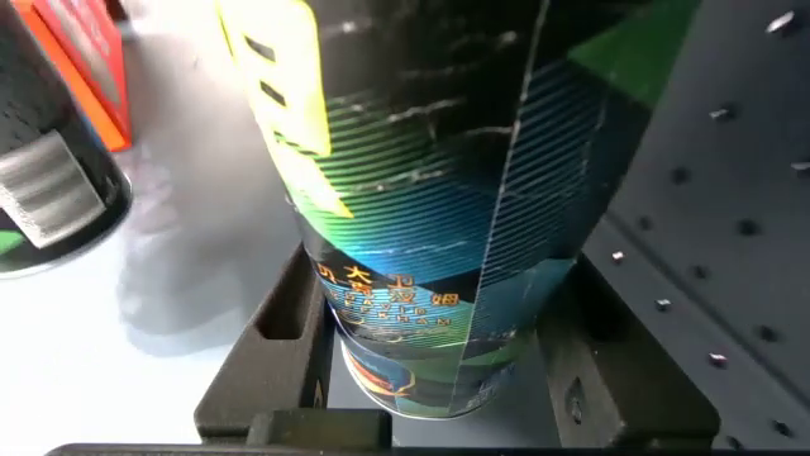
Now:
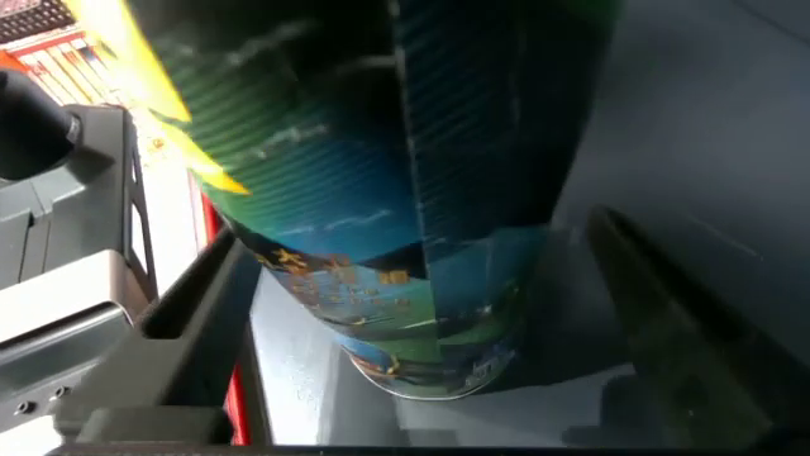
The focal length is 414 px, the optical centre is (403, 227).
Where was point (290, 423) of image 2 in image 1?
out of view
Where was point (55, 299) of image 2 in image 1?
out of view
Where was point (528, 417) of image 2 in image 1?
out of view
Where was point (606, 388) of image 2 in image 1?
out of view
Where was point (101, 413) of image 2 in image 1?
on the gripper
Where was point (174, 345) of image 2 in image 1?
on the gripper
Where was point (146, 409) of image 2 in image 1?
on the gripper
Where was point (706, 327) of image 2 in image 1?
on the gripper
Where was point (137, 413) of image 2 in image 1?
on the gripper
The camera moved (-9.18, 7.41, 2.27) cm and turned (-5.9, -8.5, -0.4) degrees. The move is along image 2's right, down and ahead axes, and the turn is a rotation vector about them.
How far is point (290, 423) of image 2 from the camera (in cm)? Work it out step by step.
Match in image 1: out of view, so can't triangulate
Depth by eye ≈ 13.9 cm
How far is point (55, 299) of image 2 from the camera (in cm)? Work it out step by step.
Match in image 1: out of view, so can't triangulate
Depth by eye ≈ 30.2 cm
